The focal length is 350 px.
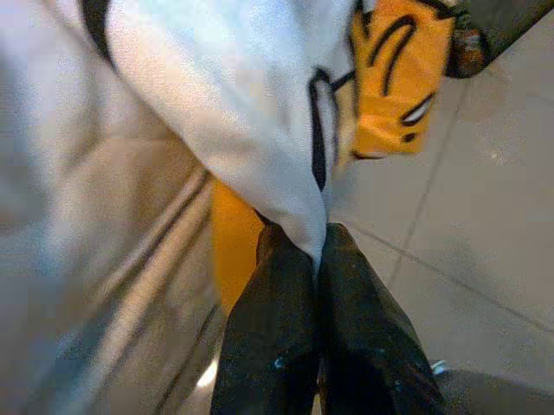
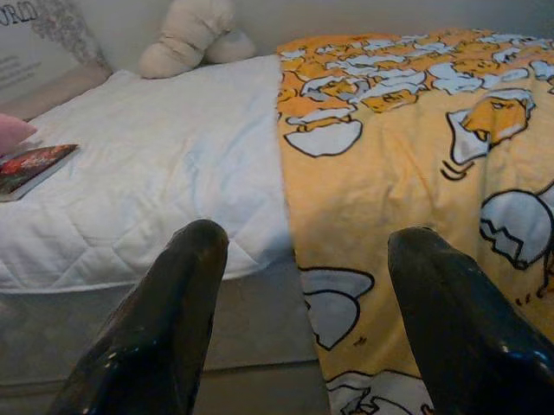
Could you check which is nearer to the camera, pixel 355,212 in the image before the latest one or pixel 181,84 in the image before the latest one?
pixel 181,84 in the image before the latest one
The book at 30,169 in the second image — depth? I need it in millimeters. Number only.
694
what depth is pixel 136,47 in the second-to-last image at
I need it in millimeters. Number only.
68
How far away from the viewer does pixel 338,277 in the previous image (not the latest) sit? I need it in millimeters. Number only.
69
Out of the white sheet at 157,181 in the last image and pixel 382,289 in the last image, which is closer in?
pixel 382,289 in the last image
